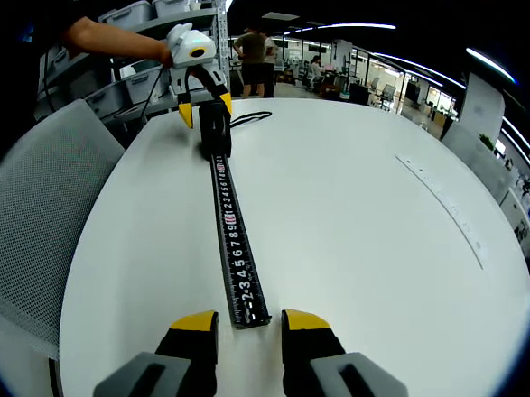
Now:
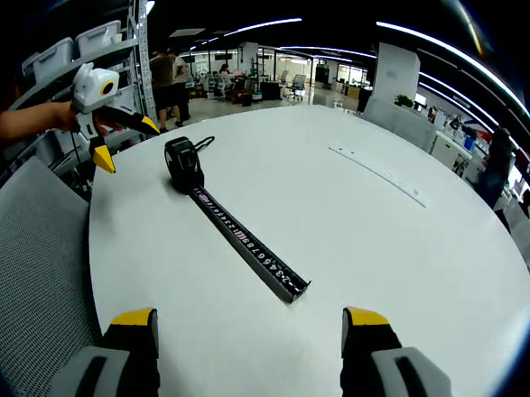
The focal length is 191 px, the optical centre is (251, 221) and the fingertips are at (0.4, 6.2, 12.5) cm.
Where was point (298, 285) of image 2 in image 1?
[256, 313]
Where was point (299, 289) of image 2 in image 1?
[255, 318]
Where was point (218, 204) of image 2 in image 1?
[230, 177]
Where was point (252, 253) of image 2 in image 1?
[228, 245]
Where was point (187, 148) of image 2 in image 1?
[218, 110]
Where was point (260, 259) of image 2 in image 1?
[233, 257]
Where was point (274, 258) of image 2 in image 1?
[250, 263]
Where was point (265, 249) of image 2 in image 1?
[247, 247]
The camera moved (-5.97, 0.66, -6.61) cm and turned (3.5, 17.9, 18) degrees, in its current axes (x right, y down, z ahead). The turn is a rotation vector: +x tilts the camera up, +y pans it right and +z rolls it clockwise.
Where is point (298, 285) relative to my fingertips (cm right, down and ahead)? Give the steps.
Match in image 1: (256, 313)
Lens distortion: small
With the camera's turn undone = (256, 313) rotated by (-3.5, -17.9, -18) degrees = (227, 333)
Disparity in x = 227 - 298 = -71 px
Pixels from centre = 227 - 251 = -24 px
Depth = (focal length * move right - pixels from centre * move ahead) / disparity = (191 * (-5.97) - (-24) * (-6.61)) / (-71) = (-1140.27 - 158.64) / (-71) = -1298.91 / (-71) = 18.3 cm
Right of the camera ~ 4.7 cm
Down from the camera ~ 6.6 cm
From the fingertips = (right, down, depth) - fingertips = (4.7, 6.6, 18.3) - (0.4, 6.2, 12.5) = (4.3, 0.4, 5.8) cm
Between the fingers? no
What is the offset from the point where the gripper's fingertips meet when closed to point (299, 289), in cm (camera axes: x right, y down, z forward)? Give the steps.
Match in image 1: (255, 318)
Lens distortion: small
With the camera's turn undone = (255, 318) rotated by (-3.5, -17.9, -18) degrees = (228, 338)
Disparity in x = 228 - 299 = -71 px
Pixels from centre = 228 - 251 = -23 px
Depth = (focal length * move right - pixels from centre * move ahead) / disparity = (191 * (-5.97) - (-23) * (-6.61)) / (-71) = (-1140.27 - 152.03) / (-71) = -1292.3 / (-71) = 18.2 cm
Right of the camera ~ 4.9 cm
Down from the camera ~ 6.9 cm
From the fingertips = (right, down, depth) - fingertips = (4.9, 6.9, 18.2) - (0.4, 6.2, 12.5) = (4.5, 0.7, 5.7) cm
Between the fingers? no
